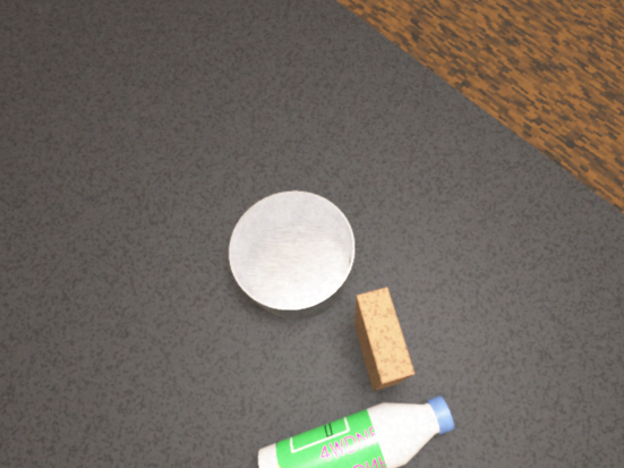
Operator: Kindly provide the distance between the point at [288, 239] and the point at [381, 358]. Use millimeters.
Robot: 207 millimetres
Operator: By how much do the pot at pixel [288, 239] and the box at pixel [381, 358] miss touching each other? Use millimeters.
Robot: 26 millimetres
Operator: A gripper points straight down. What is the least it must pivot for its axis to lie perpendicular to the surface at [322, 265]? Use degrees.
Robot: 0°
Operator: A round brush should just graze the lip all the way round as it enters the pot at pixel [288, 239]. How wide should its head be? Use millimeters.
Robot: 114 millimetres
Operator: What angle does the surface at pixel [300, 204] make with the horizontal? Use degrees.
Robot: 88°
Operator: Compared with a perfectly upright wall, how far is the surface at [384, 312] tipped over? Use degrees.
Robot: 90°
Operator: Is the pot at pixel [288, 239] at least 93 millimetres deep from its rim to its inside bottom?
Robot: No
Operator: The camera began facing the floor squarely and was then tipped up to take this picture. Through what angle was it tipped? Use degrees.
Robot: 22°
